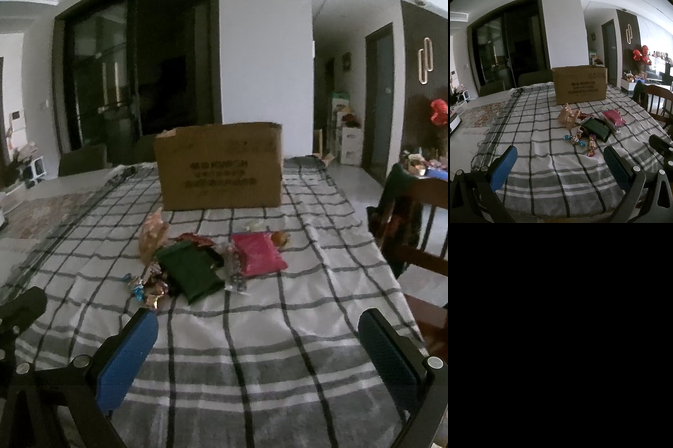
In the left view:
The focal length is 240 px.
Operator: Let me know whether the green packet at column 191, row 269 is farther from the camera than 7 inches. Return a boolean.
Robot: true
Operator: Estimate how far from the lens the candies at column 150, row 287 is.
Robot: 11.3 inches
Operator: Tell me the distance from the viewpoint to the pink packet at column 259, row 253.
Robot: 11.9 inches
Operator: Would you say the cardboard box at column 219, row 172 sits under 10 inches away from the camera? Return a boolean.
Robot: false
